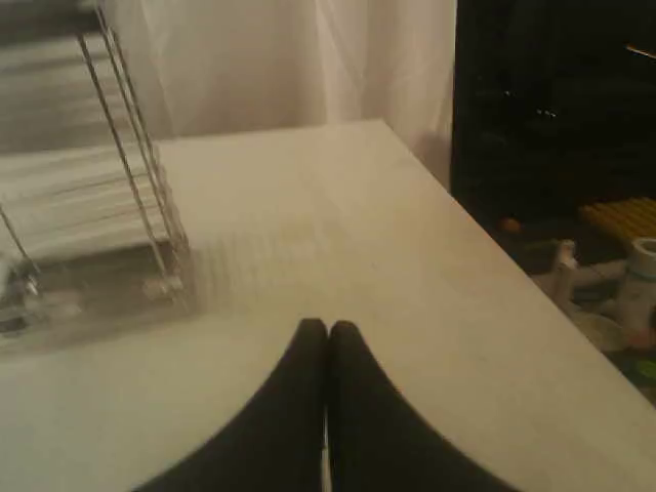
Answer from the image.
1. From the camera, how far is the spot at pixel (138, 469)?
0.306 m, roughly.
2. 0.63 m — is the spot at pixel (238, 347) closer than that to the camera? Yes or no?
yes
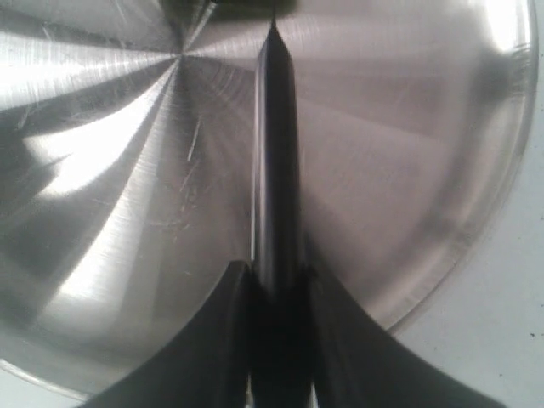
3. From the camera, how far is the spot at pixel (144, 229)?
0.170 m, roughly.
4. 0.09 m — is the spot at pixel (387, 178) closer than that to the camera? Yes or no?
no
